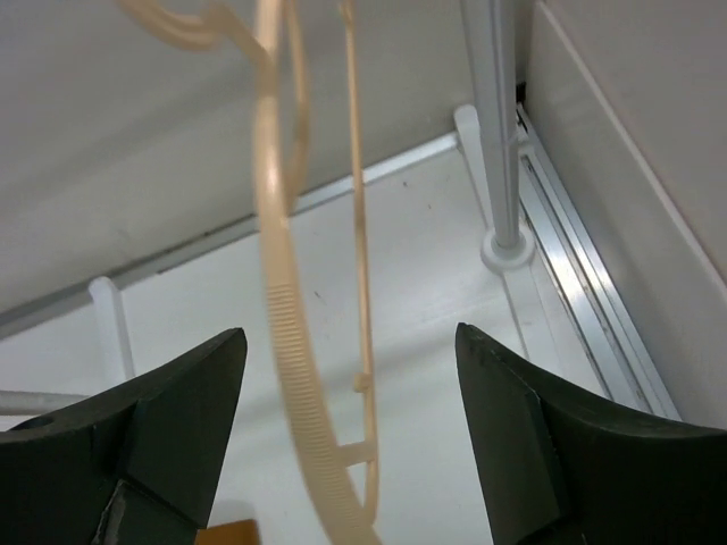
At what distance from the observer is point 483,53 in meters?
0.197

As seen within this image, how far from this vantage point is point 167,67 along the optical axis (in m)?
0.401

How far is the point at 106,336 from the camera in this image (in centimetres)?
63.7

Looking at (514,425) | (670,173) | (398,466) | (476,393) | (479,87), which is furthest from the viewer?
(398,466)

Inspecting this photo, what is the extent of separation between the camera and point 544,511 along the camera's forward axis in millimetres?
77

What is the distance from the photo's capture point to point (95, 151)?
467mm

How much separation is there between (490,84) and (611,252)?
0.344m

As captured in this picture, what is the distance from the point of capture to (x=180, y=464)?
97 mm

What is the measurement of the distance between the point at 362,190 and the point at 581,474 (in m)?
0.533

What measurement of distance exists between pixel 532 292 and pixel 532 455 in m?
0.420

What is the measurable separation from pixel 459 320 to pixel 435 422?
115mm

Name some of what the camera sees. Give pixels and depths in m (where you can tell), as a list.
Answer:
- side wall (636, 136): 0.359 m
- hanger (278, 284)

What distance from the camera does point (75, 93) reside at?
0.400 m

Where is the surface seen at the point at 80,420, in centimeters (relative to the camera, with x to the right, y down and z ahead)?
(-4.7, 2.4, 7.3)

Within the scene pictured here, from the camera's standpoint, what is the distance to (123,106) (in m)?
0.426

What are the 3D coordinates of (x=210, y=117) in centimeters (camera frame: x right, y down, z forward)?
(-16.2, -16.6, 46.8)

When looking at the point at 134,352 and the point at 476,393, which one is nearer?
the point at 476,393

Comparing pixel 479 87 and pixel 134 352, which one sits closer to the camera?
pixel 479 87
